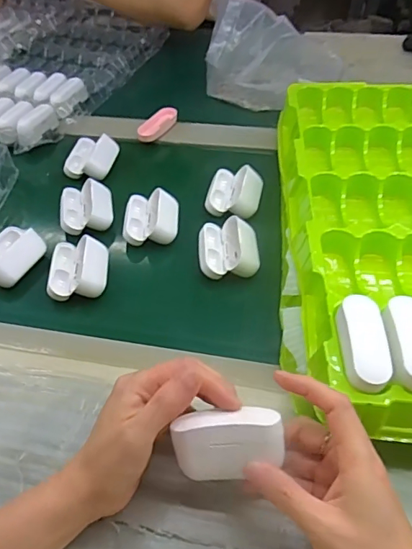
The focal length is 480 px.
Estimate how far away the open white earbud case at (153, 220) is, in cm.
48.4
